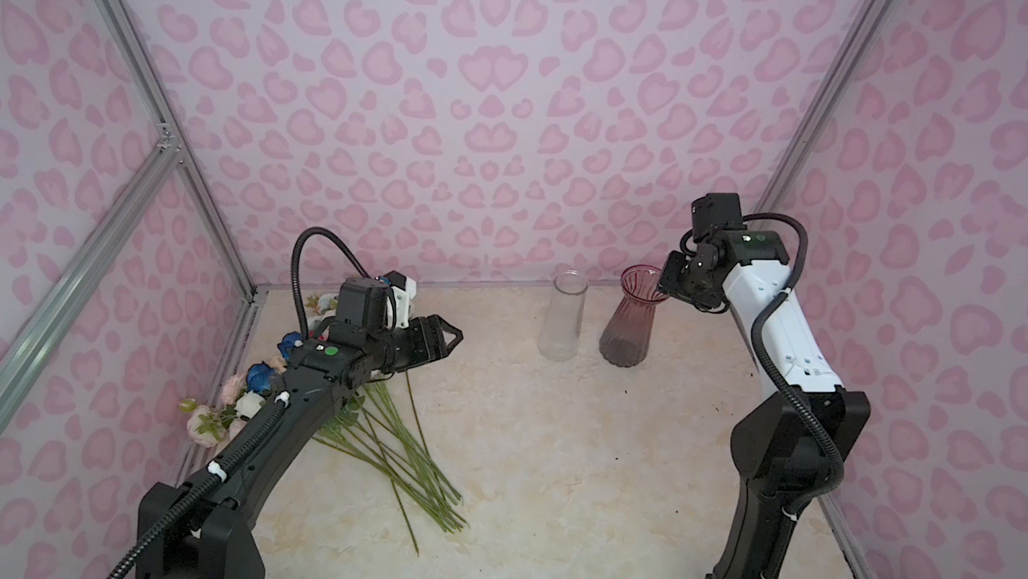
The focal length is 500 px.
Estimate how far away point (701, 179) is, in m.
1.056
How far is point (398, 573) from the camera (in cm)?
82.1
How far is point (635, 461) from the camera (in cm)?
94.3
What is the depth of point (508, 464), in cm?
94.0
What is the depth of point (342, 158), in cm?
101.6
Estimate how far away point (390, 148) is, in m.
0.999
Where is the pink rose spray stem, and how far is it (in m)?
(371, 429), 0.967 m
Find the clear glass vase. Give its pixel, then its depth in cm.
(558, 337), 109.1 cm
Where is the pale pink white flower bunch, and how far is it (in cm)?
(230, 420), 95.3 cm
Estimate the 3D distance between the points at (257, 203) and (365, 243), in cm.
24.5
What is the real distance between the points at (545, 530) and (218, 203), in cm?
93.3
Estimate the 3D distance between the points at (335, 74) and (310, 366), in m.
0.591
